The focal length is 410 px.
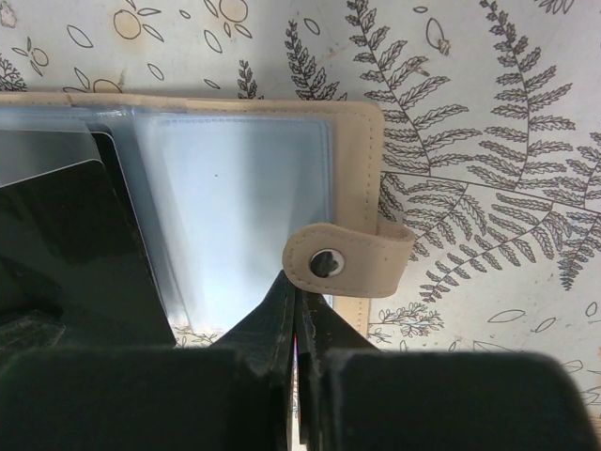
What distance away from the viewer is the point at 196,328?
6.94 inches

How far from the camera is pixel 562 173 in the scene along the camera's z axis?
0.114 meters

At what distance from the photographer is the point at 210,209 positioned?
0.454ft

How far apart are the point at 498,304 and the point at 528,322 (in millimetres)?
14

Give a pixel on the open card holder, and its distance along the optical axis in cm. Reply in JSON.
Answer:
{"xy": [235, 188], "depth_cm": 13.2}

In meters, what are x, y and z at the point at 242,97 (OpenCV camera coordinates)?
(-0.018, -0.039, 0.123)

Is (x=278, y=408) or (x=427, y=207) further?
(x=427, y=207)

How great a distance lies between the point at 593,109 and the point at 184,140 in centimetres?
11.3

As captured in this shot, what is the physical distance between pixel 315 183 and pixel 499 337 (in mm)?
92

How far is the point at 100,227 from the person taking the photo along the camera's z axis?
135 millimetres

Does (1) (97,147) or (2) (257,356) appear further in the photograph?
(1) (97,147)

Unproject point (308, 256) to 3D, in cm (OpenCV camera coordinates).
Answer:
(0.2, 0.9, 11.5)

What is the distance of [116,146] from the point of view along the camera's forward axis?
130 mm

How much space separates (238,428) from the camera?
0.036 metres

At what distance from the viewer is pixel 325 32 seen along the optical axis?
0.108 meters

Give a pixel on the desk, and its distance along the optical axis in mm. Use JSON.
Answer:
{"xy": [516, 122], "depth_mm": 110}

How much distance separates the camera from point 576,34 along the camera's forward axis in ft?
0.316

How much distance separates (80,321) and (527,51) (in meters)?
0.159

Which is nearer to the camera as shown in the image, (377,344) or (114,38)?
(114,38)
